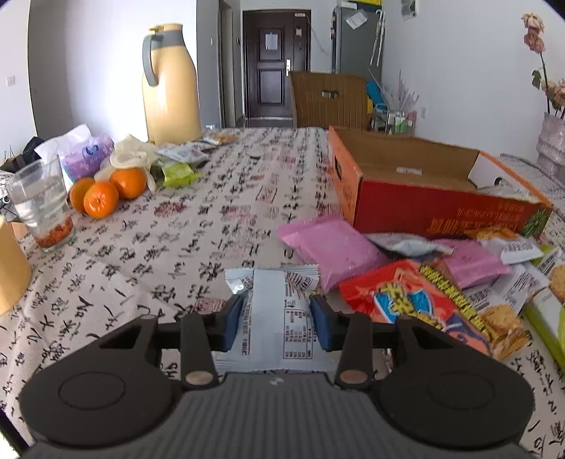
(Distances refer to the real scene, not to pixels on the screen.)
the spot at pixel [409, 190] to the spot at pixel [317, 194] dist ... 146 mm
nearest to cam (the spot at pixel [409, 190]|the spot at pixel [206, 28]) ... The spot at pixel [409, 190]
viewer distance to the spot at pixel [286, 242] ... 254 mm
greater camera distance (the spot at pixel [158, 79], the spot at pixel [317, 194]) ... The spot at pixel [158, 79]
range the spot at pixel [494, 230] to the spot at pixel [343, 248] ... 186 mm
the spot at pixel [286, 242]–the spot at pixel [158, 79] distance ... 502 mm
distance from camera to the spot at pixel [343, 248] ... 224 mm
